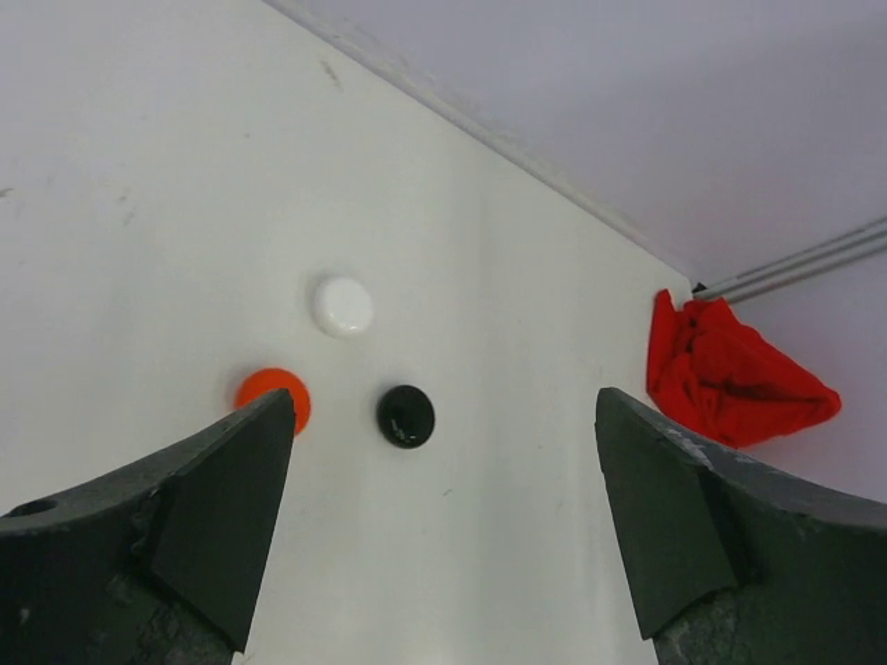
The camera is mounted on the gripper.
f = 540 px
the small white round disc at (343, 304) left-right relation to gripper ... left
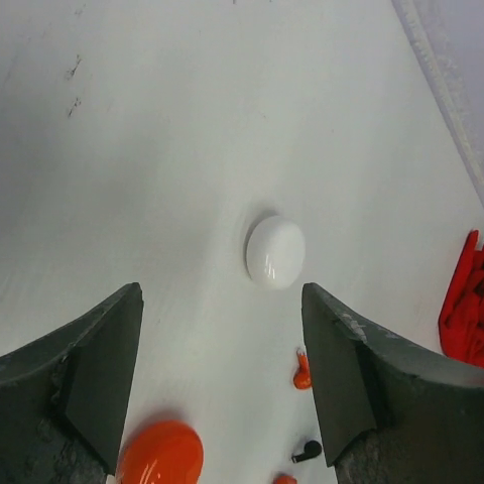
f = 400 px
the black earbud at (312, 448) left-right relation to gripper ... right
